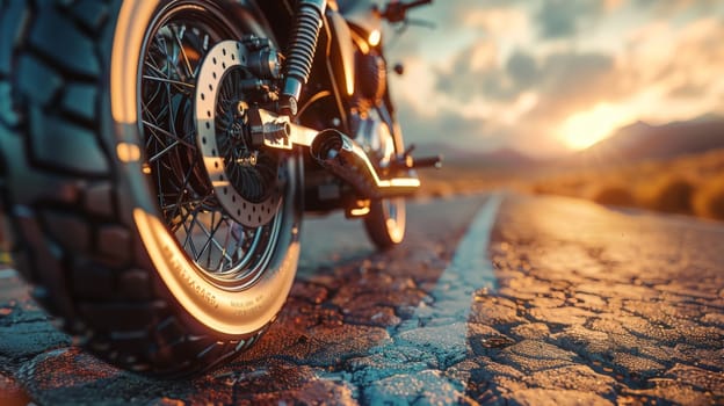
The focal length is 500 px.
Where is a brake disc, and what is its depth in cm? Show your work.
Pixel: (232, 143)
Opposite edges: (214, 48), (253, 226)
Size in the image = √((253 − 214)² + (226 − 48)²) = 182 px
Actual size ≈ 33.0 cm
Distance = focal length × actual size ÷ size in the image = 500 × 33.0 ÷ 182 = 90.7 cm
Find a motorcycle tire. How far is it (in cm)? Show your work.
Pixel: (386, 208)
Opposite edges: (385, 249), (386, 107)
Size in the image = √((386 − 385)² + (249 − 107)²) = 142 px
Actual size ≈ 49.6 cm
Distance = focal length × actual size ÷ size in the image = 500 × 49.6 ÷ 142 = 174.6 cm
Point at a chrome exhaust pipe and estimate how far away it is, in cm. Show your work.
Pixel: (356, 167)
Opposite edges: (312, 140), (407, 195)
Size in the image = √((407 − 312)² + (195 − 140)²) = 110 px
Actual size ≈ 24.6 cm
Distance = focal length × actual size ÷ size in the image = 500 × 24.6 ÷ 110 = 111.8 cm
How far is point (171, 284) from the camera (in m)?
0.686
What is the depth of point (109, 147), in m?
0.636
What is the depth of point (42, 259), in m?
0.610
